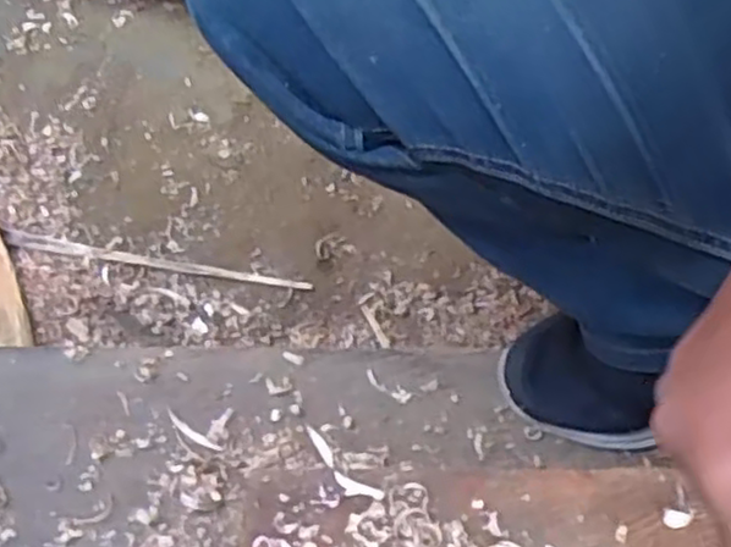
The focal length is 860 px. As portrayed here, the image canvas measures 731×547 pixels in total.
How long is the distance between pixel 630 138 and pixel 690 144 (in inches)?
0.89

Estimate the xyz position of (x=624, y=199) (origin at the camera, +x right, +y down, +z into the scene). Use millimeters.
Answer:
(106, -30, 361)

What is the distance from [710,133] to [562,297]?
0.198 metres

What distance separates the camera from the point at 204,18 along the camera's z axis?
0.366 metres

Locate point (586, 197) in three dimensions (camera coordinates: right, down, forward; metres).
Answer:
(0.091, -0.032, 0.364)

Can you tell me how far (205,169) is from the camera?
921 mm

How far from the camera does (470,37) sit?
33.8 cm

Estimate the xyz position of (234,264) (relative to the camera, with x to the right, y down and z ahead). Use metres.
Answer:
(-0.139, -0.010, 0.895)

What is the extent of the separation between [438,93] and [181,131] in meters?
0.641

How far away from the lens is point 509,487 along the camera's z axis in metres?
0.428

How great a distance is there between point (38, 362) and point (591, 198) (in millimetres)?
444

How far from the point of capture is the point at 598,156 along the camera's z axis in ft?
1.156

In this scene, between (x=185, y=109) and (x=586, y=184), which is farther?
(x=185, y=109)

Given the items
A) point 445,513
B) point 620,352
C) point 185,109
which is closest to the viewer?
point 445,513

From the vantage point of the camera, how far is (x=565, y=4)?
1.087 ft

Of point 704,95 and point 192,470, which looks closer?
point 704,95

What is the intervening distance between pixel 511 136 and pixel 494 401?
1.035ft

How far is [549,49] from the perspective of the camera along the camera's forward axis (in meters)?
0.340

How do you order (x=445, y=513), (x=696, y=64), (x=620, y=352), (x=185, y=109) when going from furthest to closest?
(x=185, y=109)
(x=620, y=352)
(x=445, y=513)
(x=696, y=64)

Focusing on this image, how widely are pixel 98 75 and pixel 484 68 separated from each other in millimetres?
735

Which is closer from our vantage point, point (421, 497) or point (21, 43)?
point (421, 497)

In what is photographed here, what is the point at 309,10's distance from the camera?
13.61 inches

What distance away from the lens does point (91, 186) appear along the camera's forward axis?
94.3 cm
